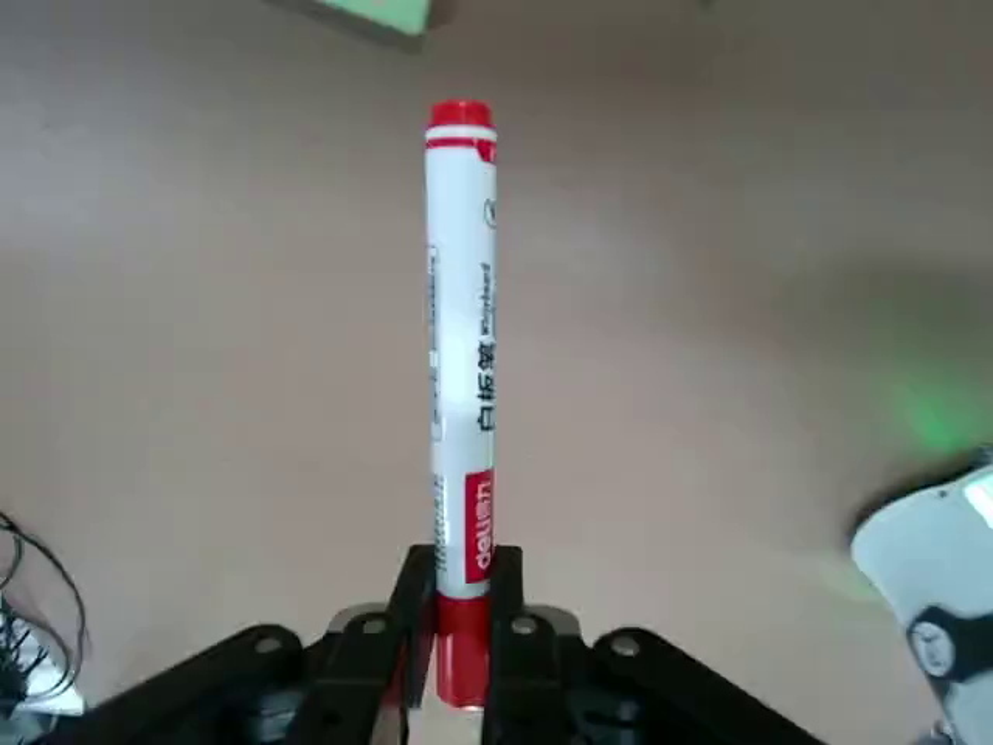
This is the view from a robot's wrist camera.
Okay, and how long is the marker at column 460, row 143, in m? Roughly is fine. 0.13 meters
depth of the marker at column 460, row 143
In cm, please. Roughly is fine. 12 centimeters
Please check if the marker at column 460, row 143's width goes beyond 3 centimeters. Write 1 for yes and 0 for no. 0
